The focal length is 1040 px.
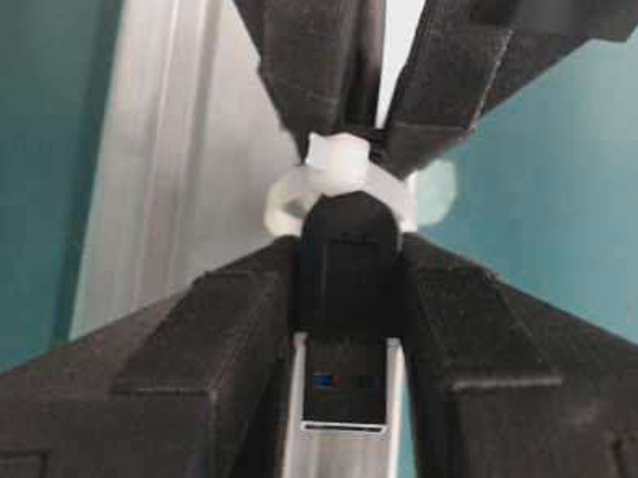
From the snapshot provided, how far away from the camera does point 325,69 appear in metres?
0.13

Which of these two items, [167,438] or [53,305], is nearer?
[167,438]

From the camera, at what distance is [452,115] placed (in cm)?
13.5

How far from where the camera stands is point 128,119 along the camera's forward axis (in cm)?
20.2

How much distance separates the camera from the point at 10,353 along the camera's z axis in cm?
20.9

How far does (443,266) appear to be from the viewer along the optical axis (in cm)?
13.1

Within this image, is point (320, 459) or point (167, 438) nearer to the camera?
point (167, 438)

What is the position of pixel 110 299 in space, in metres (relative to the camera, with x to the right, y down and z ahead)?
(-0.038, 0.011, 0.191)

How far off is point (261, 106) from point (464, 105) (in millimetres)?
80

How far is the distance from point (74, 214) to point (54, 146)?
0.052 feet

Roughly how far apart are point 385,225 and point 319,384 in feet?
0.08

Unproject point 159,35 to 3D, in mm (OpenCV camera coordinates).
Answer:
(-32, -41, 209)

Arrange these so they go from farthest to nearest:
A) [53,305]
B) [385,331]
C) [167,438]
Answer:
[53,305]
[385,331]
[167,438]

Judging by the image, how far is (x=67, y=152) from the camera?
0.22 metres

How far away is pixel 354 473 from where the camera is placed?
187mm

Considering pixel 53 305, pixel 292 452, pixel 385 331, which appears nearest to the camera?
pixel 385 331

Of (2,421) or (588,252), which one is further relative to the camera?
(588,252)

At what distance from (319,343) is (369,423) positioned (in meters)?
0.01

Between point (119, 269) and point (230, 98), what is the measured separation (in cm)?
4.1

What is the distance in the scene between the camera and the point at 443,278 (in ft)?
0.41

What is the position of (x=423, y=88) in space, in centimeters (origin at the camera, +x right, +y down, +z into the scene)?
(1.3, -1.9, 13.2)

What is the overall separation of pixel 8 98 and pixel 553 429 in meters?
0.17

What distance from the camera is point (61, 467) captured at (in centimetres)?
7.8
